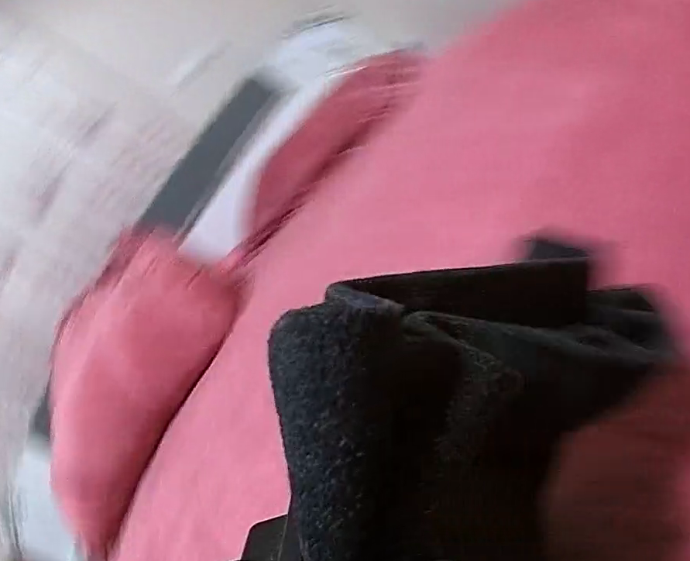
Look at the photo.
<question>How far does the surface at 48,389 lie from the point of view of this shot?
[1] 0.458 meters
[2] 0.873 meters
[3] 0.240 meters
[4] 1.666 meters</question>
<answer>[4]</answer>
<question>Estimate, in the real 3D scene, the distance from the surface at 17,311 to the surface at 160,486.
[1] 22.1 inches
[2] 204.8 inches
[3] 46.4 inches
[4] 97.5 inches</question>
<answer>[3]</answer>
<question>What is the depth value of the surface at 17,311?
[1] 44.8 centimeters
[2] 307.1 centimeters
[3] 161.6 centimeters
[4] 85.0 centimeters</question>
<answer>[3]</answer>
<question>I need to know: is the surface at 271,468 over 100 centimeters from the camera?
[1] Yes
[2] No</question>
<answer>[2]</answer>
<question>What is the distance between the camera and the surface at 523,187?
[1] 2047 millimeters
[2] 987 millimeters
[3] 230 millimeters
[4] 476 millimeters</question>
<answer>[4]</answer>
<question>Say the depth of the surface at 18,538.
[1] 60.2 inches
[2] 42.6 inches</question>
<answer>[1]</answer>
